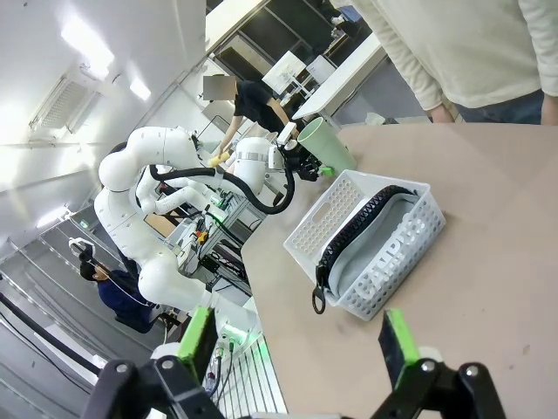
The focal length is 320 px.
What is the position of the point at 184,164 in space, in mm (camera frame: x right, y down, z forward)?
(-262, -142, 837)

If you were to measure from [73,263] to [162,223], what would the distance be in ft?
5.931

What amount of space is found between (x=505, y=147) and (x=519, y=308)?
10.95 inches

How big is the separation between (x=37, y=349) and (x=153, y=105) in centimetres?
423.7

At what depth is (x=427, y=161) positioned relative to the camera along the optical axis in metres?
0.566

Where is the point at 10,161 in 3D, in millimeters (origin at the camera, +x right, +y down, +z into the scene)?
(-2340, -479, 2016)

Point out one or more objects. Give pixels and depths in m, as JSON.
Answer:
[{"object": "lettered pouch", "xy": [370, 234], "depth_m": 0.440}]

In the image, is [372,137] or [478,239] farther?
[372,137]

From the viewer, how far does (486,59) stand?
0.417 m

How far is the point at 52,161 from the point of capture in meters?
2.890

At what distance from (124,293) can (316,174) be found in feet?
7.247

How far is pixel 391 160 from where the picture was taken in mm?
685

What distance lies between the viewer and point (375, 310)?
1.411 ft

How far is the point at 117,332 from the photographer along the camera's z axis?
3208 millimetres

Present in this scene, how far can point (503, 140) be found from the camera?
41.9 centimetres

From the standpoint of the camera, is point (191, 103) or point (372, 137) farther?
point (191, 103)

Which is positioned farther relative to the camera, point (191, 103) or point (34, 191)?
point (191, 103)

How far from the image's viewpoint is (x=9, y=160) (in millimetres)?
1968
